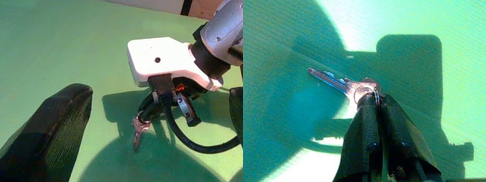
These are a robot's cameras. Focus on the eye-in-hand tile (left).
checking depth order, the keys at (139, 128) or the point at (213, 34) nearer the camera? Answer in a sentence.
The nearer one is the point at (213, 34).
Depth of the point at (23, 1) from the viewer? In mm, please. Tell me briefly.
Looks like 453 millimetres.
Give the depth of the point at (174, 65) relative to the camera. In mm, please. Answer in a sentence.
The point at (174, 65) sits about 195 millimetres away.
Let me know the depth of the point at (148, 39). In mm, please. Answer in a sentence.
That's 206 millimetres.
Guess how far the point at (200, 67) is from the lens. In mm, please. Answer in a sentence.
The camera is 207 millimetres from the point at (200, 67).
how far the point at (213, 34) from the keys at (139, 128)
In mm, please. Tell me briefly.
Straight line: 138 millimetres.
